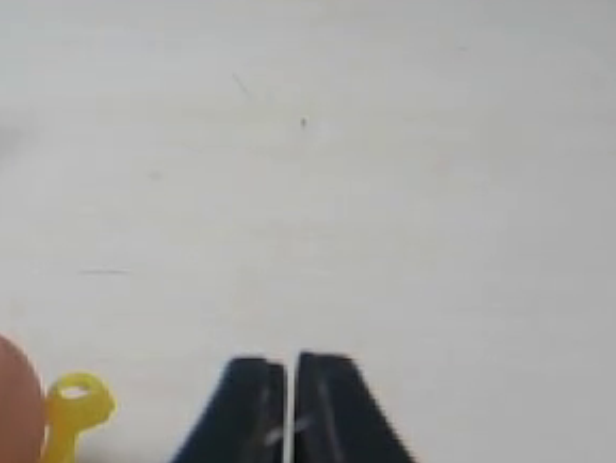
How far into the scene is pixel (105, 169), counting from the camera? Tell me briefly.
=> About 48.9 cm from the camera.
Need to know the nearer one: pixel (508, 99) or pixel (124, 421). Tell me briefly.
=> Pixel (124, 421), I think.
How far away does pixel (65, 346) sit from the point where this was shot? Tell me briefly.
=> It's about 39.4 cm away.
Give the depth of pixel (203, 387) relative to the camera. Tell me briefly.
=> Depth: 37.3 cm.
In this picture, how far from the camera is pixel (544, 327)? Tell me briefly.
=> Maybe 38.6 cm.
